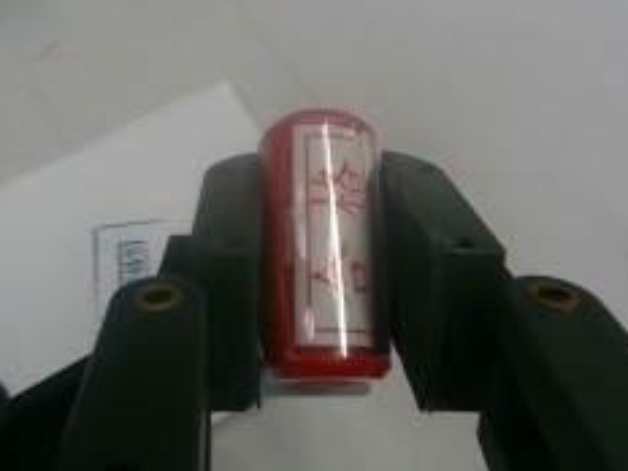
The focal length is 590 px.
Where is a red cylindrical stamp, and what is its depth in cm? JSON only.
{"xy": [320, 318], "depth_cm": 8.8}
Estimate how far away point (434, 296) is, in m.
0.07
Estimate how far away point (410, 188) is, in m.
0.09
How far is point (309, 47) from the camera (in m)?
0.24
